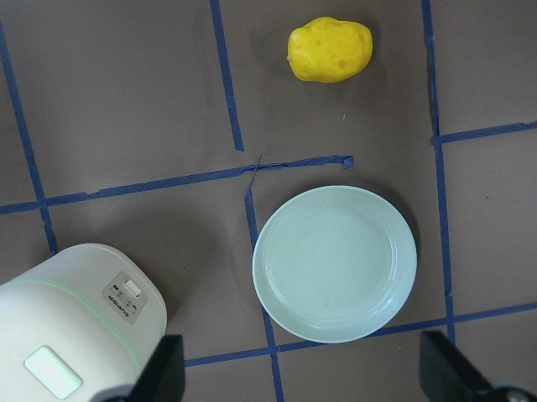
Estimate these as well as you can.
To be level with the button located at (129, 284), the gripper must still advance 9.7 in.
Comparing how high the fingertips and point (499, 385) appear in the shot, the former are higher.
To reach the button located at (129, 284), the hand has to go left.
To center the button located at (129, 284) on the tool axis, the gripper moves 6.3 in left and 2.3 in down.
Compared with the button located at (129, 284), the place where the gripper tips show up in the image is lower.
